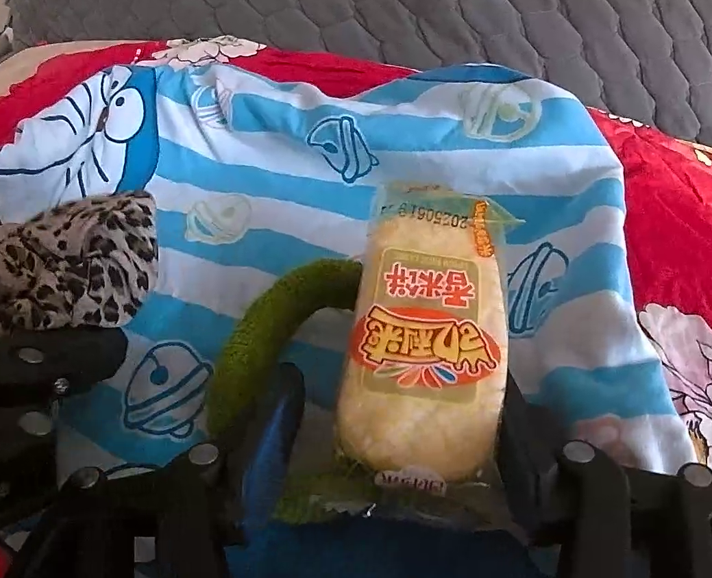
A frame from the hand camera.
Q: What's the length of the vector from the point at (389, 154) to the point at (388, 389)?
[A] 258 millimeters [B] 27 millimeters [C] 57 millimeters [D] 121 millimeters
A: D
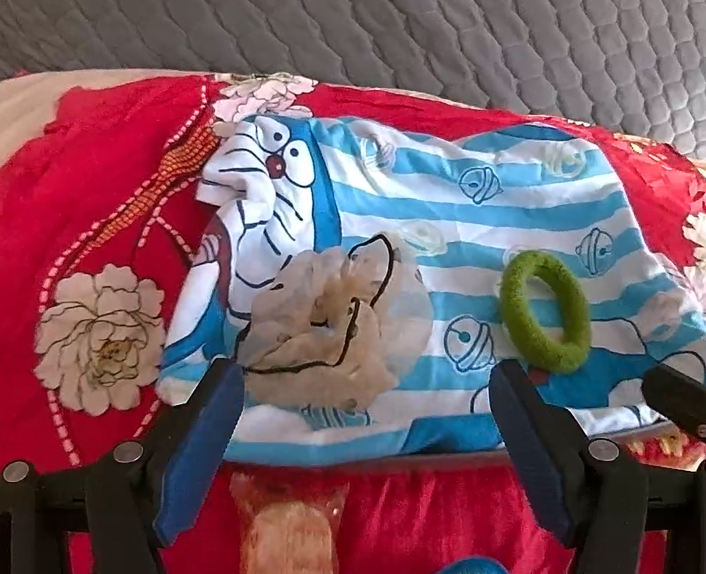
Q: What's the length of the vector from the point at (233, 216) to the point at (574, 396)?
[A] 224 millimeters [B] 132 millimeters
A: A
